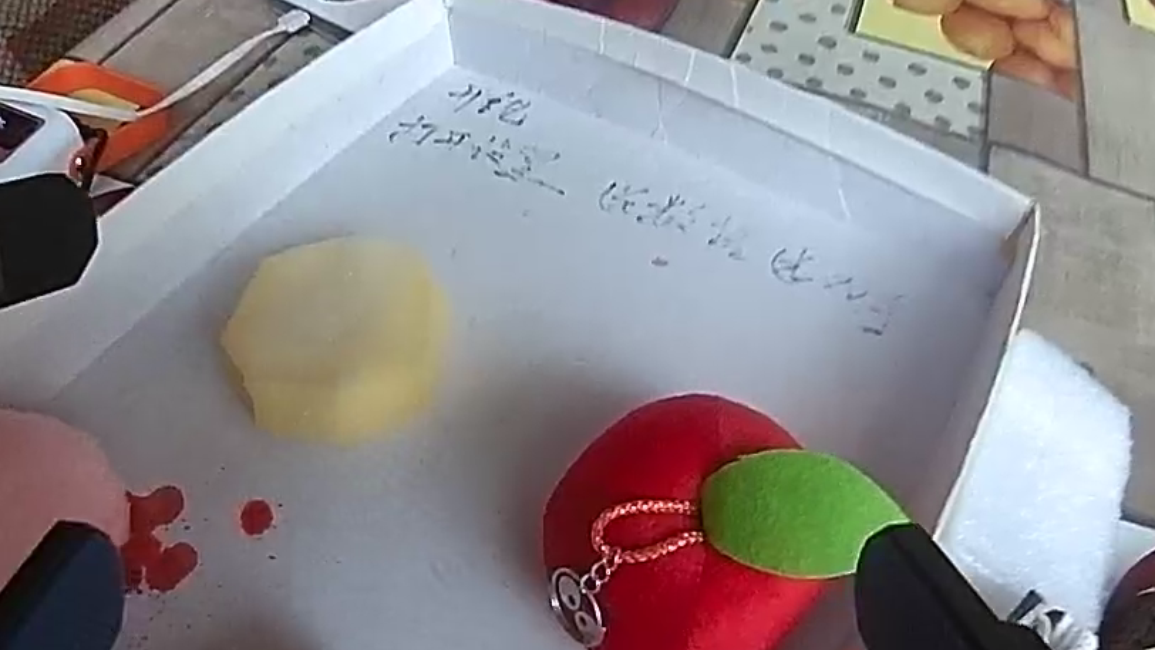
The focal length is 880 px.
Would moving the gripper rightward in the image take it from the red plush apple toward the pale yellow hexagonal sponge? No
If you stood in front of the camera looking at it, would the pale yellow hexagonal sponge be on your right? Yes
